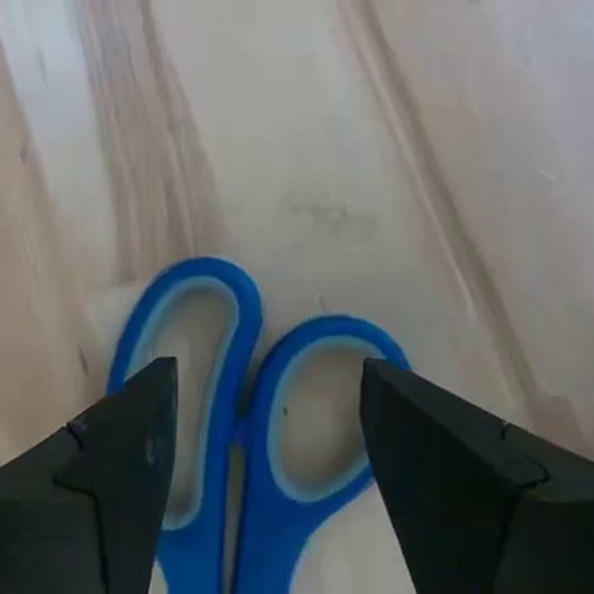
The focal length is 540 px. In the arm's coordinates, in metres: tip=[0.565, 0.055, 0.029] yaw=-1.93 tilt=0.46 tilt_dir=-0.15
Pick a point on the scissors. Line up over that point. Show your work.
Scissors: pixel (287, 509)
Going straight down, the gripper lands at: (281, 378)
Offset right in the image: about 0.002 m
Offset up in the image: about -0.031 m
Image right, in the arm's axes = (cos(yaw), sin(yaw)) = (cos(-1.93), sin(-1.93)) = (-0.352, -0.936)
Image up, in the arm's axes = (-sin(yaw), cos(yaw)) = (0.936, -0.352)
Move = offset right * image right + offset up * image up = 0.002 * (-0.352, -0.936) + (-0.031) * (0.936, -0.352) = (-0.030, 0.009) m
New position = tip + move = (0.565, 0.055) + (-0.030, 0.009) = (0.535, 0.064) m
Length of the move = sqrt((-0.030)^2 + 0.009^2) = 0.031 m
Already lined up (within 0.02 m)? 0.031 >= 0.02, so no
